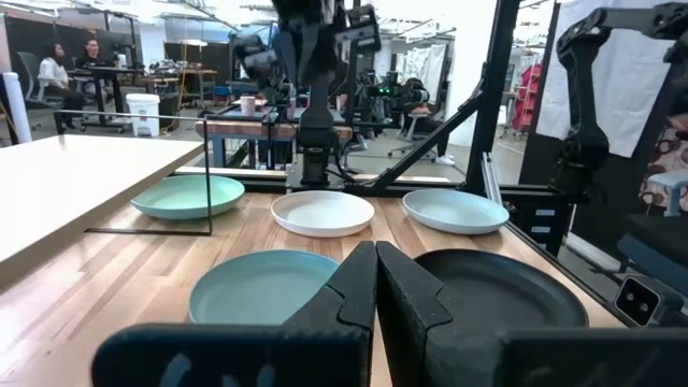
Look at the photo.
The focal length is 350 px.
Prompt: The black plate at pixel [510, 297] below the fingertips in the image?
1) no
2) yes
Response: 2)

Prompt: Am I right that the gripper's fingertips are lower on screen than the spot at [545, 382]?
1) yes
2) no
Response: 2)

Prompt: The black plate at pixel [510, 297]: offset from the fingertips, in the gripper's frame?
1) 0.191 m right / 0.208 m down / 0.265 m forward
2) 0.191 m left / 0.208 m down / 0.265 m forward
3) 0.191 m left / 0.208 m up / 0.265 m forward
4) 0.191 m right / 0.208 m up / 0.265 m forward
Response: 1)

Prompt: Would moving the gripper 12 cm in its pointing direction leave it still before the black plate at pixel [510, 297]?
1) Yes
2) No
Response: 1)

